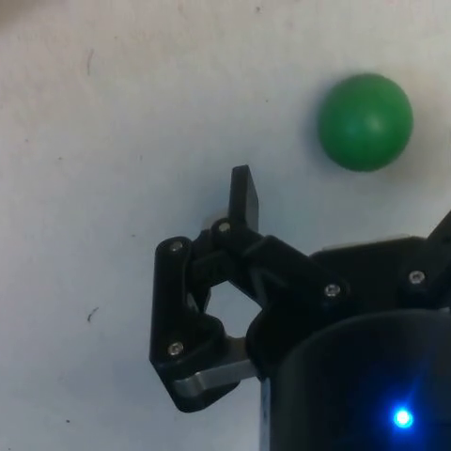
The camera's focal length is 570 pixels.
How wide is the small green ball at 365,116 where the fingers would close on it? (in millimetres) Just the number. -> 42
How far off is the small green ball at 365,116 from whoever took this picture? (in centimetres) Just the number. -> 24.6
